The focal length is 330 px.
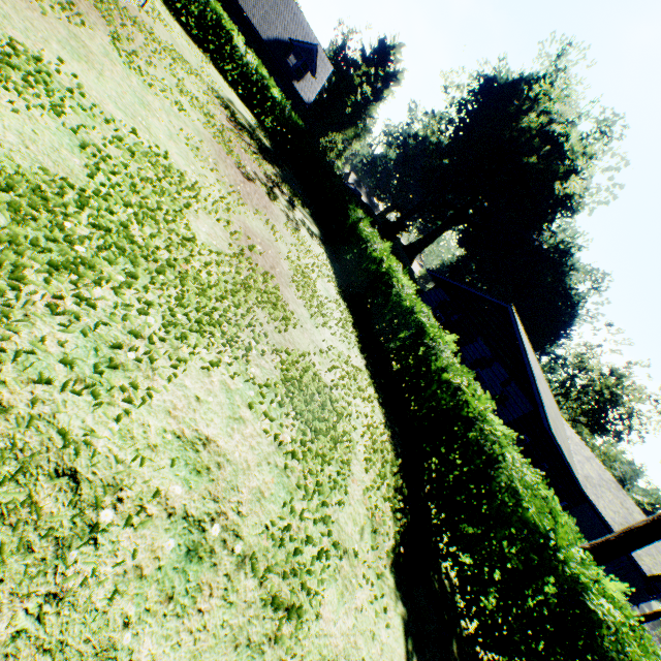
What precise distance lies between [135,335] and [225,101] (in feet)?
58.0

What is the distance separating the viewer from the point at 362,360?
1001 cm

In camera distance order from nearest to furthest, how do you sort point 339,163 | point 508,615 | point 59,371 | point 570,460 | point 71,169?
point 59,371
point 71,169
point 508,615
point 570,460
point 339,163

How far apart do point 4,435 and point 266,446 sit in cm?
262

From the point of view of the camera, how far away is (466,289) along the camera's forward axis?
1992 cm

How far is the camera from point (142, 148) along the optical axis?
6.25 metres

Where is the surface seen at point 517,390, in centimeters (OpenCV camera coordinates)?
(880, 284, 1551)

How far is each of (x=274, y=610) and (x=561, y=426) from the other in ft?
80.0

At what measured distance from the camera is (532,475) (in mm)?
8438

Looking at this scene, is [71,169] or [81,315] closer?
[81,315]

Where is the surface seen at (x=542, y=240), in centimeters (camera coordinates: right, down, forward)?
(2950, -1256, 4594)

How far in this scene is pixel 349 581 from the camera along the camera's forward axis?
4793 mm

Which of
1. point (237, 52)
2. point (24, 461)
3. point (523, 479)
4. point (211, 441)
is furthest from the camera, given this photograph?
point (237, 52)

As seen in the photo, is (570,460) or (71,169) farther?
(570,460)

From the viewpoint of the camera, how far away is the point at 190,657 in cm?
284

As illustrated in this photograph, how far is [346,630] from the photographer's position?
174 inches

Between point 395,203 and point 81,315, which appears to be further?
point 395,203

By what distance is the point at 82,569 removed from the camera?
240cm

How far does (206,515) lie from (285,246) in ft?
27.4

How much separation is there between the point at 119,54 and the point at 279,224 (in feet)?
18.3

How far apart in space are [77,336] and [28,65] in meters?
4.87

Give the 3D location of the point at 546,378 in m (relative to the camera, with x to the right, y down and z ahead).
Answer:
(39.85, 8.85, 60.88)

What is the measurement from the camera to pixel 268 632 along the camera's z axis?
11.4ft
